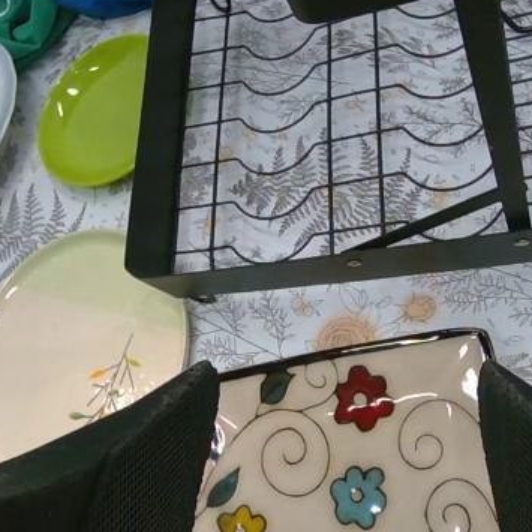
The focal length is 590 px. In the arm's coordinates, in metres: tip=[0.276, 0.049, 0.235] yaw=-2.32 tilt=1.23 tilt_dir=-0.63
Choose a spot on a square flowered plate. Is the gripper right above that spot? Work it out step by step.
Square flowered plate: at (345, 528)
Where the gripper would land: (461, 450)
Offset right in the picture ≈ -0.072 m
Offset up in the picture ≈ -0.043 m
Picture right, in the arm's axes = (cos(yaw), sin(yaw)) = (cos(-2.32), sin(-2.32)) = (-0.681, -0.732)
Picture up, in the arm's axes = (-sin(yaw), cos(yaw)) = (0.732, -0.681)
Move = offset right × picture right + offset up × picture up = -0.072 × (-0.681, -0.732) + (-0.043) × (0.732, -0.681) = (0.018, 0.082) m
New position = tip + move = (0.276, 0.049) + (0.018, 0.082) = (0.294, 0.131) m
Distance to move = √(0.018² + 0.082²) = 0.084 m
Lined up (within 0.02 m)? 0.084 ≥ 0.02, so no
